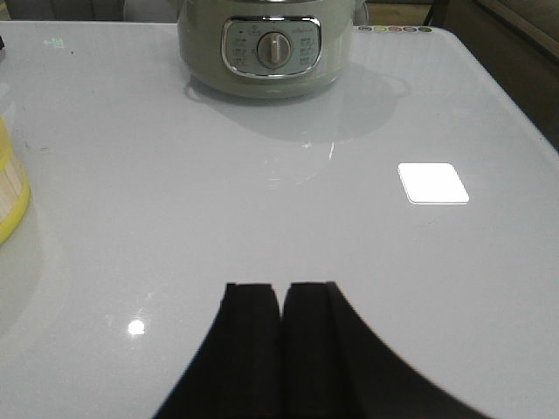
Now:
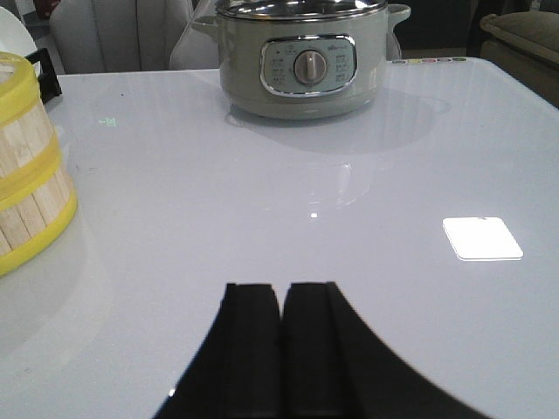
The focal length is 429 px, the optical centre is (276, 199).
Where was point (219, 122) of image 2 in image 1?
[179, 95]
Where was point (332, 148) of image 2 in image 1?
[293, 134]
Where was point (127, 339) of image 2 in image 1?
[90, 349]
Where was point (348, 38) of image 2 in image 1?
[313, 21]
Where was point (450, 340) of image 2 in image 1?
hidden
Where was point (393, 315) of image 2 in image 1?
hidden
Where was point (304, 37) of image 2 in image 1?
[268, 17]
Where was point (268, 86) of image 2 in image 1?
[230, 66]
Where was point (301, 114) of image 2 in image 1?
[264, 95]
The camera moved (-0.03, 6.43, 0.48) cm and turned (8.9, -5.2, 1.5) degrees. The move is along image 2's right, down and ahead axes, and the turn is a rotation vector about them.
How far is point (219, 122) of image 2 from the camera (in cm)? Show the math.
Match in image 1: (179, 95)
Lens distortion: small
Without the rotation = (179, 95) rotated by (-8.9, 5.2, -1.5) degrees = (219, 167)
Shift in y = 167 − 122 = 45 px
Pixels from centre = 167 − 199 = -32 px
Depth = (focal length × move down − pixels from centre × move ahead) / shift = (429 × 6.43 − (-32) × 0.48) / 45 = (2758.47 − (-15.36)) / 45 = 2773.83 / 45 = 61.6 cm
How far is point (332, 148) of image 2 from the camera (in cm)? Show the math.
Match in image 1: (293, 134)
Lens distortion: small
Without the rotation = (293, 134) rotated by (-8.9, 5.2, -1.5) degrees = (331, 200)
Shift in y = 200 − 148 = 52 px
Pixels from centre = 200 − 199 = 1 px
Depth = (focal length × move down − pixels from centre × move ahead) / shift = (429 × 6.43 − 1 × 0.48) / 52 = (2758.47 − 0.48) / 52 = 2757.99 / 52 = 53.0 cm
